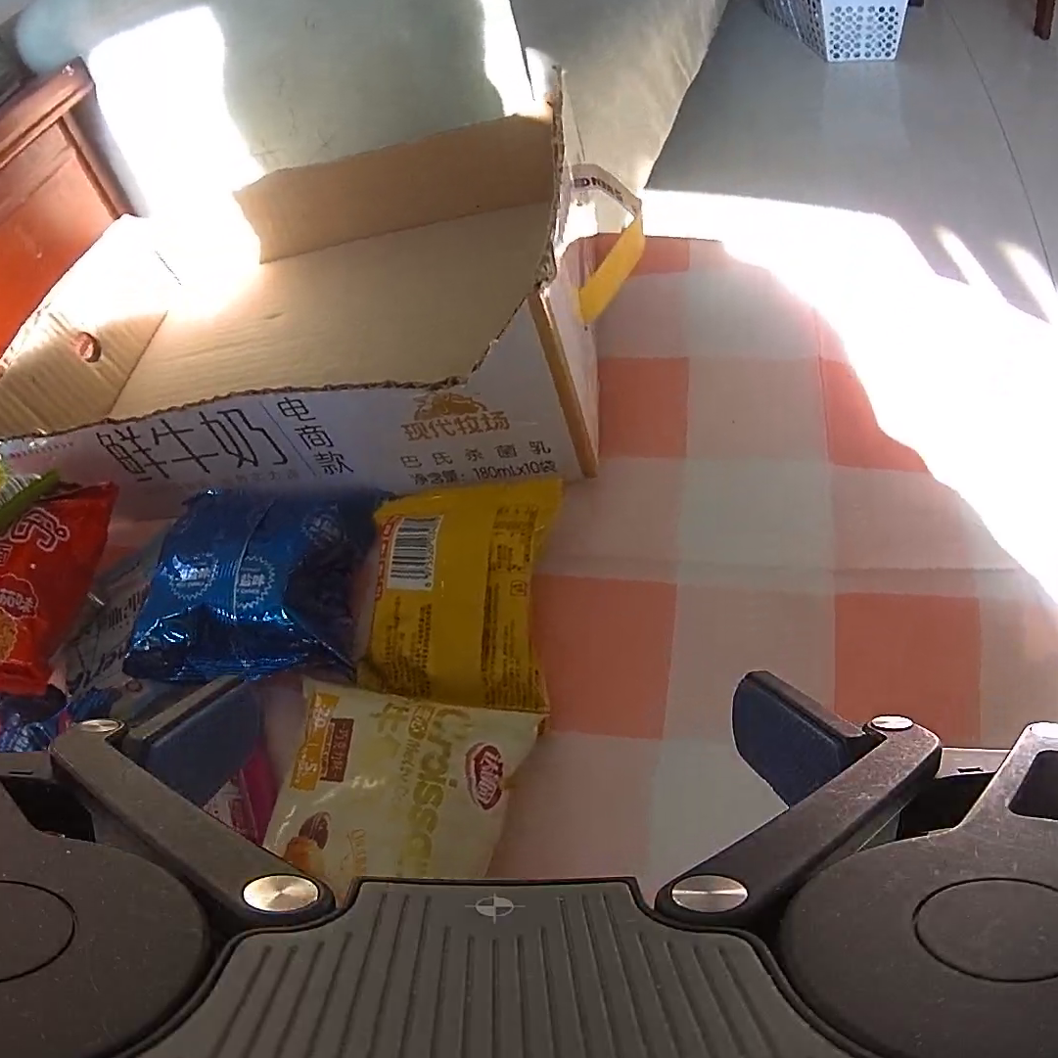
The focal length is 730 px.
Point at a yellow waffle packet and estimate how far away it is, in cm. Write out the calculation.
Position in the image: (455, 554)
Endpoints: (375, 585), (531, 594)
Size in pixels = sqrt((531 - 375)^2 + (594 - 585)^2) = 156 px
True size ≈ 5.2 cm
Depth = focal length * true size / size in pixels = 730 * 5.2 / 156 = 24.3 cm
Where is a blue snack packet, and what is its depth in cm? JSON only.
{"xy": [249, 594], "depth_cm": 22.4}
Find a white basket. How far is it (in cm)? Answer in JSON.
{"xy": [847, 15], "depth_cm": 100.0}
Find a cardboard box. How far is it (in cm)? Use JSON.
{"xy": [406, 338], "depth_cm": 33.5}
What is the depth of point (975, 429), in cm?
25.2
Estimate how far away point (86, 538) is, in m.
0.256
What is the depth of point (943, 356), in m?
0.274
